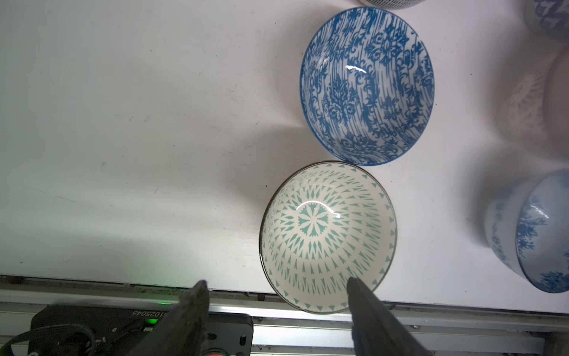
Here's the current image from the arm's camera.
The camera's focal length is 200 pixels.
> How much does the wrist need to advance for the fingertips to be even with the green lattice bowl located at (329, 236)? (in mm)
about 104 millimetres
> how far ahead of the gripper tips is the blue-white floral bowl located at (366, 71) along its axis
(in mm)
about 161 millimetres
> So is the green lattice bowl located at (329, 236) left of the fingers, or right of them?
right
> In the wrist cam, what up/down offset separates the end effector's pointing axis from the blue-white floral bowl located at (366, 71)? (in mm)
up: 85 millimetres
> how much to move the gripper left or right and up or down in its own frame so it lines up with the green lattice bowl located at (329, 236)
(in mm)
right: 52 millimetres, down: 65 millimetres
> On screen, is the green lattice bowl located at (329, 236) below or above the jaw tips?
above
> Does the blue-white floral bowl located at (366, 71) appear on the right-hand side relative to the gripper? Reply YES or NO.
YES
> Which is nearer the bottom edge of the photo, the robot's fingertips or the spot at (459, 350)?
the spot at (459, 350)
